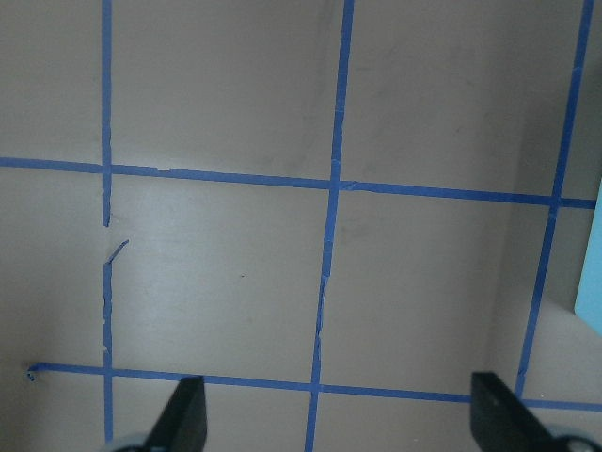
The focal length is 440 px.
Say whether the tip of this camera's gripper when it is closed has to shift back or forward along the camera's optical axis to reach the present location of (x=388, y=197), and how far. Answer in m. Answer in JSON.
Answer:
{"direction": "forward", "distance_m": 0.312}

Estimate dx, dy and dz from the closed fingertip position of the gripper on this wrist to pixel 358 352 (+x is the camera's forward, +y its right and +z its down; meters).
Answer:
(0.347, 0.053, 0.089)

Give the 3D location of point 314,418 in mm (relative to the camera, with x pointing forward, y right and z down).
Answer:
(525, 14, 231)

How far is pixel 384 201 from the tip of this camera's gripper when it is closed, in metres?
0.333

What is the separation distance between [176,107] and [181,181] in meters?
0.077

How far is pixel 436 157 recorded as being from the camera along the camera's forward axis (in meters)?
0.463

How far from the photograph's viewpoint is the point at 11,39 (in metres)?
0.449

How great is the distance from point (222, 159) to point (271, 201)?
6.9 centimetres

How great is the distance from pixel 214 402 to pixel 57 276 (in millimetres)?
233

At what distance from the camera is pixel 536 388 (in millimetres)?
512

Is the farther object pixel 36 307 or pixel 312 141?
pixel 36 307

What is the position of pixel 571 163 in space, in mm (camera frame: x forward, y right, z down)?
(461, 284, -66)

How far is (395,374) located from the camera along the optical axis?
51.1 cm

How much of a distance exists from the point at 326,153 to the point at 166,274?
0.739ft

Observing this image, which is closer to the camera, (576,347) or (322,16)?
(322,16)

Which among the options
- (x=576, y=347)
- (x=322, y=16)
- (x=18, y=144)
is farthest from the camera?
(x=576, y=347)

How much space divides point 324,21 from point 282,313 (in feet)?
1.031

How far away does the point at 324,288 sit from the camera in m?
0.493

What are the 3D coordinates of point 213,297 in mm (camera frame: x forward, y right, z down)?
(498, -101, 81)

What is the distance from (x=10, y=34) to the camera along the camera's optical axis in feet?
1.470

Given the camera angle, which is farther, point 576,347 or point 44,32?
point 576,347

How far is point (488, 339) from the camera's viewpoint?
0.501m

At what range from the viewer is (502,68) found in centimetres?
44.5

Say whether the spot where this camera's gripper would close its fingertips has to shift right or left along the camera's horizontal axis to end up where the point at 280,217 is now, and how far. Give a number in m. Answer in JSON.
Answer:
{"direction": "left", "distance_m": 0.036}

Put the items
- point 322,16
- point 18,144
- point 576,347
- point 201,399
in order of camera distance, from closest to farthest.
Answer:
point 201,399
point 322,16
point 18,144
point 576,347

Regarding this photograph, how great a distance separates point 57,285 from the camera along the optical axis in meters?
0.499

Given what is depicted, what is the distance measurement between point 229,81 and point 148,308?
0.882ft
